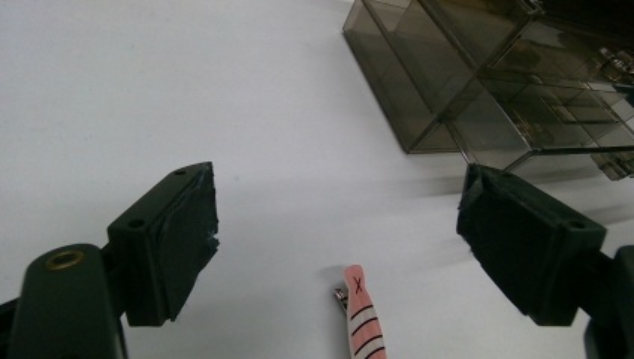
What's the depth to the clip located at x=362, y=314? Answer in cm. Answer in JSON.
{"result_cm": 13.7}
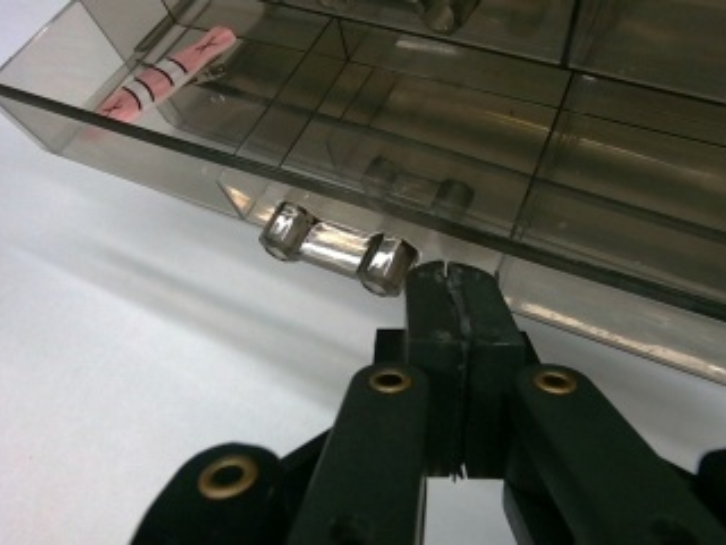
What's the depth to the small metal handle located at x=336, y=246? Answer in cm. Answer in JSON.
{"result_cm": 10.5}
